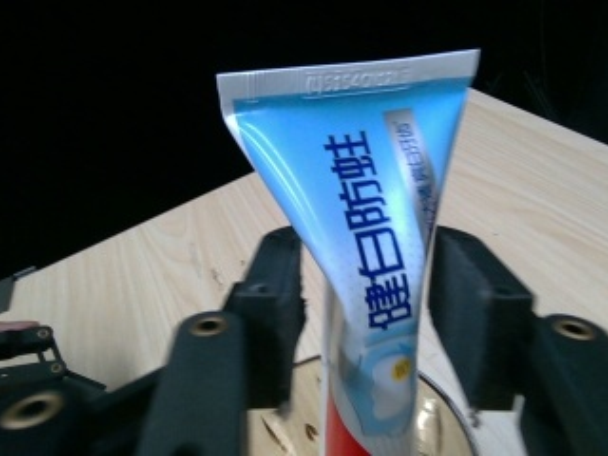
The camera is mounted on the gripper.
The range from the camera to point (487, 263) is 8cm.
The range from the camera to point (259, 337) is 7cm.
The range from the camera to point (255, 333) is 7cm.
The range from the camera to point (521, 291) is 7cm.
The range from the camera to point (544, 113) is 119cm.
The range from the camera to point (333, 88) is 8cm.
